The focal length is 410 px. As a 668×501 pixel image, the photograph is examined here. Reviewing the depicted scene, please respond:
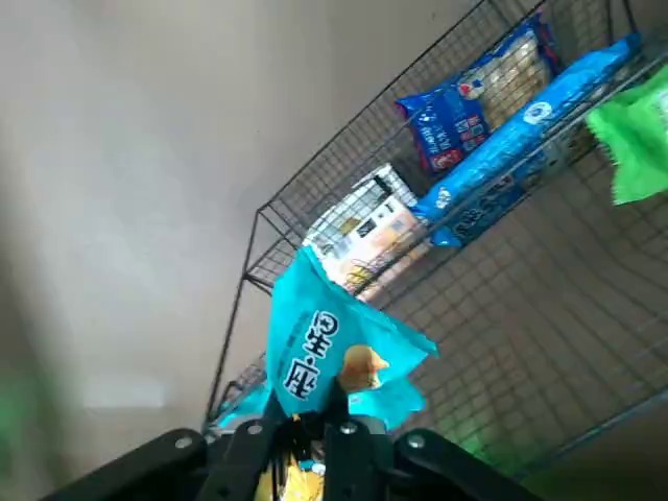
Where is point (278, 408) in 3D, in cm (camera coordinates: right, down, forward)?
(-1.7, 4.7, 12.2)

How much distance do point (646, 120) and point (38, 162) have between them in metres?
0.752

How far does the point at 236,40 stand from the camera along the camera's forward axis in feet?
1.776

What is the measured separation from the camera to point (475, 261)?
0.588m

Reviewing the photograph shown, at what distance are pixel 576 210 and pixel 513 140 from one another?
0.869ft

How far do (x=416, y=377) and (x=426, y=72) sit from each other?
45.7 cm

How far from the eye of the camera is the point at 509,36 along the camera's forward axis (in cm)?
48.3

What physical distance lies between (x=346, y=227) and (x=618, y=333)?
0.432 m

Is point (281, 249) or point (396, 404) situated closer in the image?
point (396, 404)

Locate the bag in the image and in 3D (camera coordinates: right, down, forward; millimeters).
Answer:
(323, 344), at (-4, 29, 128)

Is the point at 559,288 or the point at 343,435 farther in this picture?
the point at 559,288

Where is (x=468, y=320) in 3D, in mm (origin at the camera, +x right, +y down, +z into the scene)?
(204, 105, 619)

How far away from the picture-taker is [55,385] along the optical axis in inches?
29.55

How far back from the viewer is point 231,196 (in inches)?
23.86

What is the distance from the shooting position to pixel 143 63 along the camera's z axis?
563 millimetres

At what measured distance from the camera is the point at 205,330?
2.231ft

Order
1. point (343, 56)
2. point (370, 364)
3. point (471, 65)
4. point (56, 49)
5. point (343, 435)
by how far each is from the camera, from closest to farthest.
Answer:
point (343, 435), point (370, 364), point (471, 65), point (343, 56), point (56, 49)

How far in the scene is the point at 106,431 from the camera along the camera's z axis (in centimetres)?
77.3
